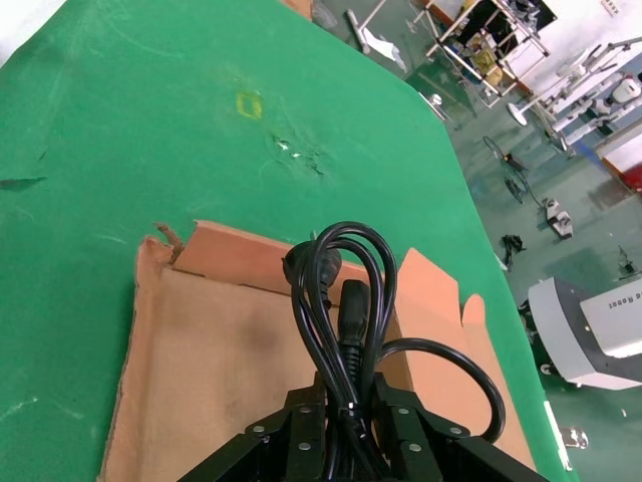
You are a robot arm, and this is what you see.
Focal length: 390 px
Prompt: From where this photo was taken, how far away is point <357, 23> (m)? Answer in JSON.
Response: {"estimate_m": 3.178}

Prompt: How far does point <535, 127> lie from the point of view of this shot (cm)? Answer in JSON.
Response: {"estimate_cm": 528.1}

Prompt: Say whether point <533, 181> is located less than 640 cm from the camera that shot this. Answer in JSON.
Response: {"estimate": true}

